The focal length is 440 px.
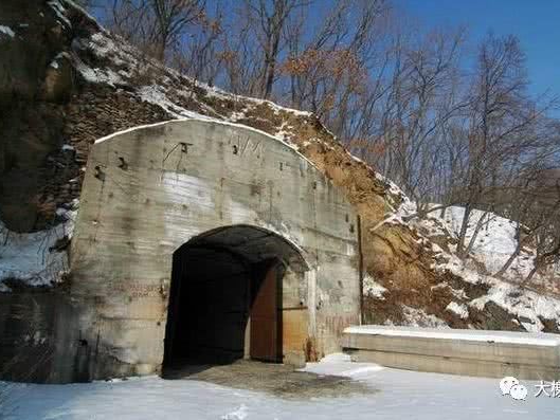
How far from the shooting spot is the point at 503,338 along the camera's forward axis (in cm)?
728

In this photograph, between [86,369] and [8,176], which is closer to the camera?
[86,369]

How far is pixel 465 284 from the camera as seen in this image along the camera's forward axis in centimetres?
1428

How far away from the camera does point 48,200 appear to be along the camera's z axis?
27.1 ft

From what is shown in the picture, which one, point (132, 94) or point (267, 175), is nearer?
point (267, 175)

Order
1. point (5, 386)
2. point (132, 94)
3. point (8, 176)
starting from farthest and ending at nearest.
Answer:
point (132, 94), point (8, 176), point (5, 386)

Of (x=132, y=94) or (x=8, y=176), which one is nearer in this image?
(x=8, y=176)

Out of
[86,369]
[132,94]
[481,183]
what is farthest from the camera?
[481,183]

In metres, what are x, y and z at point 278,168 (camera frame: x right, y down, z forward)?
(-0.02, -0.93, 9.97)

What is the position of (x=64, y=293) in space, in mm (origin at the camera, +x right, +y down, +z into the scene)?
(-3235, 1256, 6824)

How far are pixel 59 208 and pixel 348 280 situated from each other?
20.9 feet

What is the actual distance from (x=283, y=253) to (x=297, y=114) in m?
7.15

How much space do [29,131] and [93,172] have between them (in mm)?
2452

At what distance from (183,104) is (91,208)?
823cm

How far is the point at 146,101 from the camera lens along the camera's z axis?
12.3 meters

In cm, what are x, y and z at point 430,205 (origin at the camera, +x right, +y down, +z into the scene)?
(858, -24, 2494)

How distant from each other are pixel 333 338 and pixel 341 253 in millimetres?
2017

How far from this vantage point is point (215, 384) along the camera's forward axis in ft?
23.9

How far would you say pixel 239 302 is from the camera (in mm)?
11640

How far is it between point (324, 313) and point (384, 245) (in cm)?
478

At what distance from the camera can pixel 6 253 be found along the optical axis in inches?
284

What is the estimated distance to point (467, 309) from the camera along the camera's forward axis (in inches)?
527

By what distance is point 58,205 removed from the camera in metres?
8.28
